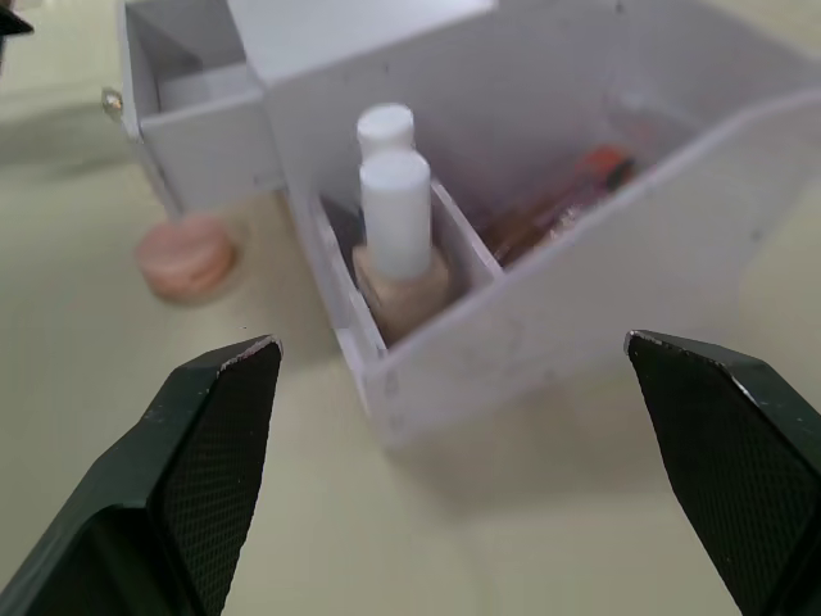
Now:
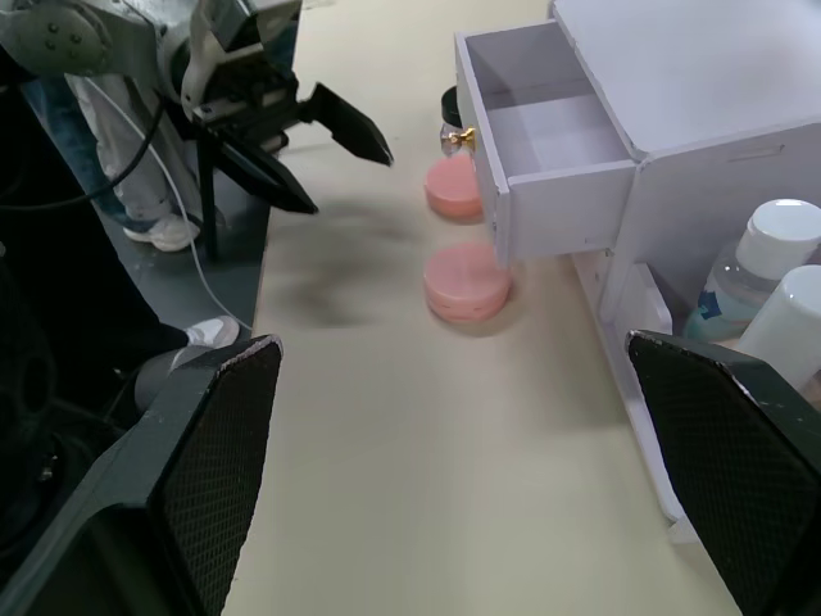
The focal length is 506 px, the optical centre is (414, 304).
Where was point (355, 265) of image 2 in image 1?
[72, 260]
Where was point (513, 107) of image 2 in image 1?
[199, 73]
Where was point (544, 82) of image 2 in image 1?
[231, 48]
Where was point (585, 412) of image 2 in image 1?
[305, 352]
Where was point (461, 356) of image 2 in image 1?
[183, 327]
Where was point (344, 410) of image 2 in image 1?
[53, 408]
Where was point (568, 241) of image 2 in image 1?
[236, 183]
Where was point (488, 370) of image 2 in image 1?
[210, 334]
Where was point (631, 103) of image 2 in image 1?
[266, 42]
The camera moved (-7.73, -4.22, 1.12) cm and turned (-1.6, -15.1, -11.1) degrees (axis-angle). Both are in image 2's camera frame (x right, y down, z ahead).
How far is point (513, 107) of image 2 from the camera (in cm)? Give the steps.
Same point in image 1: (199, 73)
Lens distortion: small
Without the rotation = (199, 73) rotated by (1.6, 15.1, 11.1) degrees = (387, 47)
Disparity in x = 387 − 513 = -126 px
Pixels from centre = 387 − 414 = -27 px
Depth = (focal length × move right − pixels from centre × move ahead) / disparity = (506 × (-7.73) − (-27) × 1.12) / (-126) = (-3911.38 − (-30.24)) / (-126) = -3881.14 / (-126) = 30.8 cm
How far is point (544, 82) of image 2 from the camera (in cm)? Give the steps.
Same point in image 1: (231, 48)
Lens distortion: small
Without the rotation = (231, 48) rotated by (1.6, 15.1, 11.1) degrees = (421, 25)
Disparity in x = 421 − 544 = -123 px
Pixels from centre = 421 − 414 = 7 px
Depth = (focal length × move right − pixels from centre × move ahead) / disparity = (506 × (-7.73) − 7 × 1.12) / (-123) = (-3911.38 − 7.84) / (-123) = -3919.22 / (-123) = 31.9 cm
